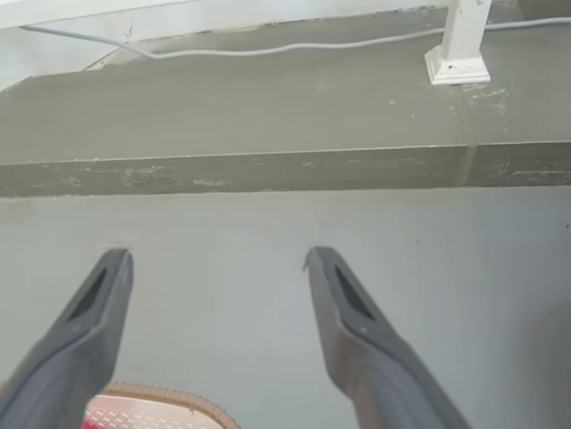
viewer distance to the surface at (379, 405): 7.2 cm
camera proximity the surface at (479, 33) vs the surface at (511, 415): the surface at (511, 415)
camera-to-surface at (426, 114) distance: 59.6 cm
measured depth of the surface at (282, 307): 51.2 cm
the surface at (536, 368) z-depth: 45.6 cm
the surface at (399, 286) distance from viewpoint: 52.0 cm
est. distance the surface at (426, 114) to the surface at (282, 307): 30.2 cm
